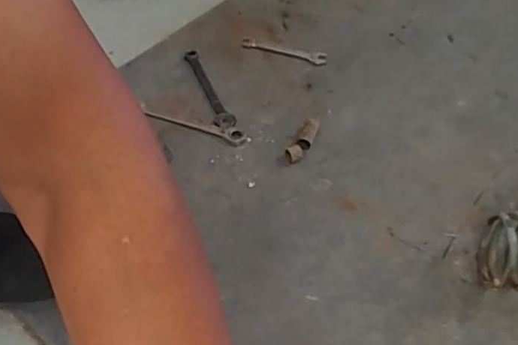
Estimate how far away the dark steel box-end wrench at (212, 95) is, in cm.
69.2
